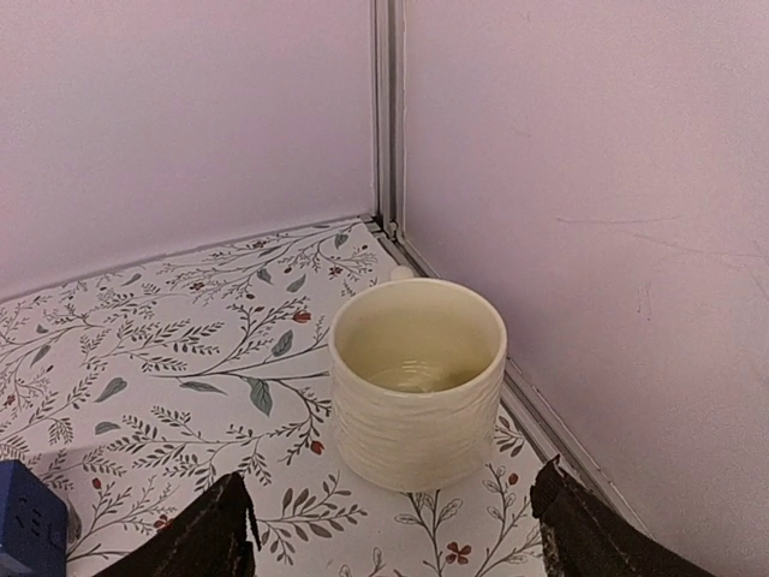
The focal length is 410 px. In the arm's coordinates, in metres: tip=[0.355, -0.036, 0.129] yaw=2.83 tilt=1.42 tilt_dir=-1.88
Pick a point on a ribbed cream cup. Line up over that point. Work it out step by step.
Ribbed cream cup: pixel (418, 381)
Spot straight below the gripper: below the image
Error right in the image ≈ 0.019 m
Error up in the image ≈ 0.143 m
Image right, in the arm's axes = (cos(yaw), sin(yaw)) = (cos(2.83), sin(2.83)) = (-0.952, 0.307)
Image up, in the arm's axes = (-sin(yaw), cos(yaw)) = (-0.307, -0.952)
Move = error right * image right + error up * image up = 0.019 * (-0.952, 0.307) + 0.143 * (-0.307, -0.952) = (-0.062, -0.130) m
New position = tip + move = (0.355, -0.036) + (-0.062, -0.130) = (0.293, -0.166) m
Length of the move = sqrt((-0.062)^2 + (-0.130)^2) = 0.144 m
Lined up before the move (within 0.02 m)? 0.144 >= 0.02, so no
